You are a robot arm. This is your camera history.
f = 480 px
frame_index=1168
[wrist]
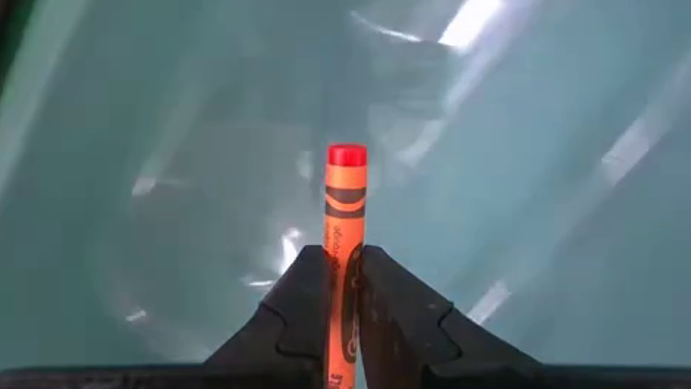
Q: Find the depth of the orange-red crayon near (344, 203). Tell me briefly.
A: 98 mm or so.
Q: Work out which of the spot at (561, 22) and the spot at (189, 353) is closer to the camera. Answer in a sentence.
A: It's the spot at (561, 22).
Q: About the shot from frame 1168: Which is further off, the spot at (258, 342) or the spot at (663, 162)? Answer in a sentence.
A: It's the spot at (663, 162).
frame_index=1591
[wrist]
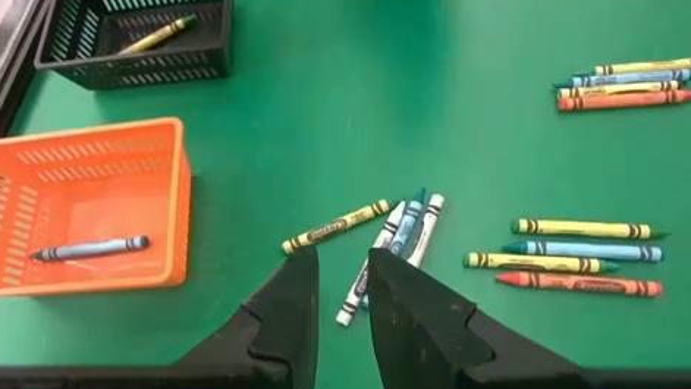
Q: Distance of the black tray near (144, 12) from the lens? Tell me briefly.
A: Looks like 425 mm.
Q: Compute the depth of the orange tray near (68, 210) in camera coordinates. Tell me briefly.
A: Roughly 352 mm.
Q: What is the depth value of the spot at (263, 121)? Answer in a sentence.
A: The spot at (263, 121) sits about 375 mm away.
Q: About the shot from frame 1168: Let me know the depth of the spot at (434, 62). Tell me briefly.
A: 166 mm.
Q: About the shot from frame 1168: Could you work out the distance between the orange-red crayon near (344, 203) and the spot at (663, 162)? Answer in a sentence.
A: It's about 152 mm.
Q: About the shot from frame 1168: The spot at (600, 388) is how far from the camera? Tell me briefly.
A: Depth: 37 mm.
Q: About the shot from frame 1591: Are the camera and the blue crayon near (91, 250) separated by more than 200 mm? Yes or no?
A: Yes
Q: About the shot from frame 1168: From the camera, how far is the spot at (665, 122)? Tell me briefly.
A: Roughly 183 mm.
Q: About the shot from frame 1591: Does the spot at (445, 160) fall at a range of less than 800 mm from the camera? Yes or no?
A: Yes
